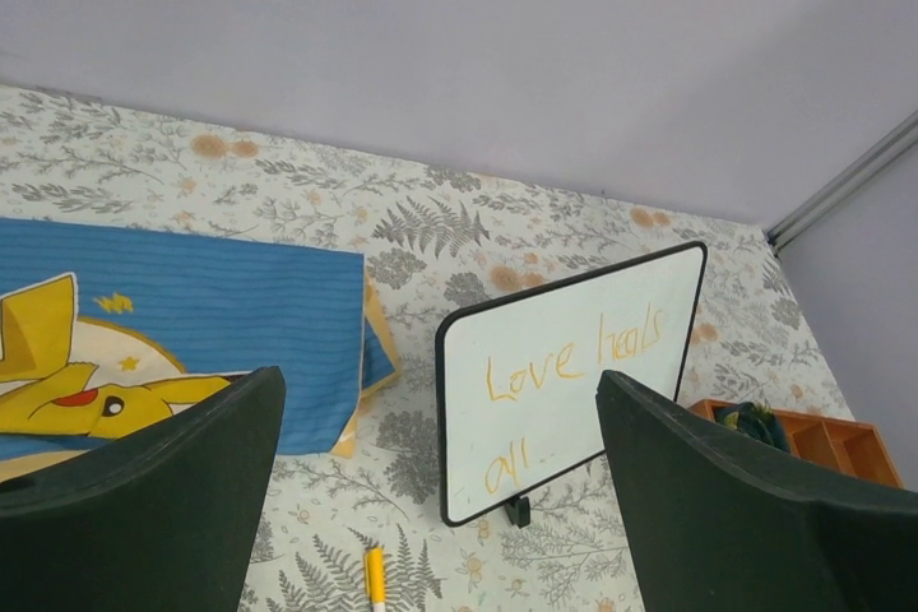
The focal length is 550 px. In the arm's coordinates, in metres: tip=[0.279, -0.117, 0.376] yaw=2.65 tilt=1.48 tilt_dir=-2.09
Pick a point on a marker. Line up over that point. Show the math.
Marker: pixel (375, 564)
Spot straight below the gripper: (307, 584)
Offset right in the image ~ 0.052 m
Offset up in the image ~ 0.015 m
Image right, in the arm's axes = (cos(yaw), sin(yaw)) = (cos(2.65), sin(2.65)) = (-0.882, 0.472)
Image up, in the arm's axes = (-sin(yaw), cos(yaw)) = (-0.472, -0.882)
Move = offset right * image right + offset up * image up = 0.052 * (-0.882, 0.472) + 0.015 * (-0.472, -0.882) = (-0.053, 0.011) m
Target = tip + move = (0.279, -0.117) + (-0.053, 0.011) = (0.226, -0.106) m
Distance to move = sqrt((-0.053)**2 + 0.011**2) = 0.054 m
Already lined up (within 0.02 m)? 0.054 >= 0.02, so no
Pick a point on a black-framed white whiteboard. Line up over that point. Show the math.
Black-framed white whiteboard: pixel (529, 344)
Spot straight below the gripper: (307, 584)
Offset right in the image ~ 0.134 m
Offset up in the image ~ 0.156 m
Image right, in the arm's axes = (cos(yaw), sin(yaw)) = (cos(2.65), sin(2.65)) = (-0.882, 0.472)
Image up, in the arm's axes = (-sin(yaw), cos(yaw)) = (-0.472, -0.882)
Move = offset right * image right + offset up * image up = 0.134 * (-0.882, 0.472) + 0.156 * (-0.472, -0.882) = (-0.192, -0.074) m
Target = tip + move = (0.279, -0.117) + (-0.192, -0.074) = (0.087, -0.191) m
Distance to move = sqrt((-0.192)**2 + (-0.074)**2) = 0.206 m
Already lined up (within 0.02 m)? 0.206 >= 0.02, so no
